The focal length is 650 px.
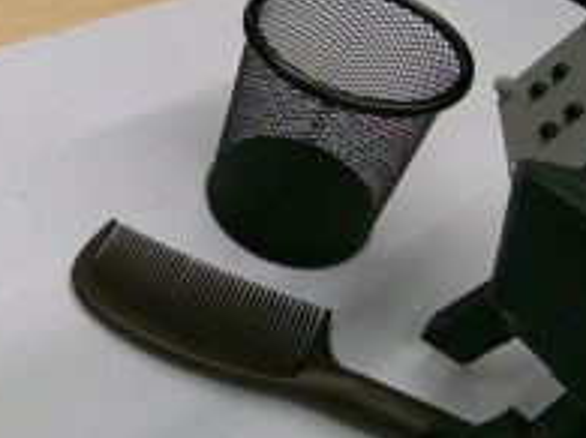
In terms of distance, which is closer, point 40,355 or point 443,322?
point 40,355

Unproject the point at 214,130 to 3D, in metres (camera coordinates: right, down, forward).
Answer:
(-0.043, -0.048, 0.352)

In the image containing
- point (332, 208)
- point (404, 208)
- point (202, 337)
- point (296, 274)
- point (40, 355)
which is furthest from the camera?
point (404, 208)

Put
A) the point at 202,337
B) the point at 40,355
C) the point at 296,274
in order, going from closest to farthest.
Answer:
the point at 40,355 < the point at 202,337 < the point at 296,274

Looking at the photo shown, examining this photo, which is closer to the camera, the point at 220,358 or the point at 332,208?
the point at 220,358

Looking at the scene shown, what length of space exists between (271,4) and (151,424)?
0.175m

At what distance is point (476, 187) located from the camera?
37.8cm

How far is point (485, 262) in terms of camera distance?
1.118 ft

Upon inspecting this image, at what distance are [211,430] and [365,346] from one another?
0.257 ft

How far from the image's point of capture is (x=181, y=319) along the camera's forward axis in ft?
0.862

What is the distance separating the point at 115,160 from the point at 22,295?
91 millimetres

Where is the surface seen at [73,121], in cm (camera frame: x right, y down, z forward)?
(-11.4, -5.1, 32.7)

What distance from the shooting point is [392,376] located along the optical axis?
0.282 m

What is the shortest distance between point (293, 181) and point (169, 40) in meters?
0.175

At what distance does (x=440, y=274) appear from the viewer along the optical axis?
32.8 cm

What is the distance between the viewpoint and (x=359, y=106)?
0.233 meters

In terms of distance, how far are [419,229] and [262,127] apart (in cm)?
11.8

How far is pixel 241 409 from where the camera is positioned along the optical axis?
0.826ft

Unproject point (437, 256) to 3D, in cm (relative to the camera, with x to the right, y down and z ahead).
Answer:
(6.7, 1.8, 33.5)

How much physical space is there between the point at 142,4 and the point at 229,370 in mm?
300

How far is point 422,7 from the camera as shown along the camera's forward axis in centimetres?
28.7

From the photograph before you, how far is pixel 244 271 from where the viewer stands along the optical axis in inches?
11.61

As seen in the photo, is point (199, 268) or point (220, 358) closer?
point (220, 358)
